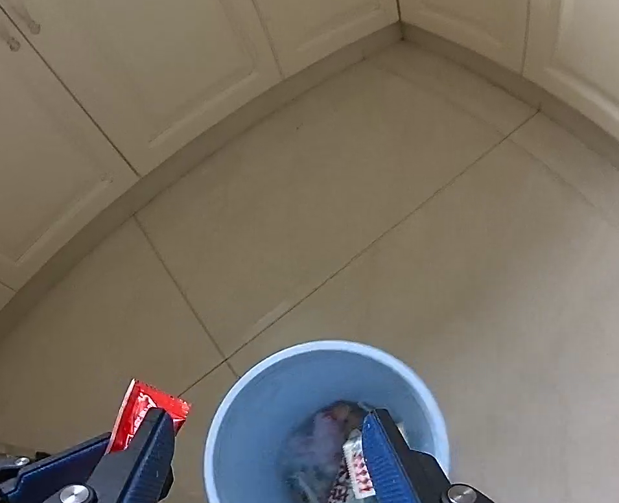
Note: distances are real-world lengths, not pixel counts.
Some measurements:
1. Distance between the spot at (572,385) and the spot at (399,25) please
Reply in plain English.
The Euclidean distance from the spot at (572,385) to the spot at (399,25) measures 102.3 centimetres.
2. Which would the camera see as farther away: the spot at (33,141) or the spot at (308,0)? Reply in plain English.
From the camera's viewpoint, the farther of the spot at (33,141) and the spot at (308,0) is the spot at (308,0).
3. What is the true 3D distance from the spot at (109,279) to the spot at (33,141)? Reply in plain English.
Taking depth into account, the spot at (109,279) and the spot at (33,141) are 35.2 centimetres apart.
4. Need to know the nearer one: the spot at (109,279) or the spot at (399,25). Reply in plain English.
Of the spot at (109,279) and the spot at (399,25), the camera is closer to the spot at (109,279).
5. What's the depth to the spot at (510,279)? Reply in plain English.
The spot at (510,279) lies at roughly 63.8 centimetres from the camera.
6. Taking 100 centimetres as the threshold, is the spot at (572,385) beyond it from the camera? True or false?
false
7. What's the length of the vector from the spot at (308,0) to the spot at (425,359)? Reply in plain English.
The straight-line distance between the spot at (308,0) and the spot at (425,359) is 83.2 centimetres.
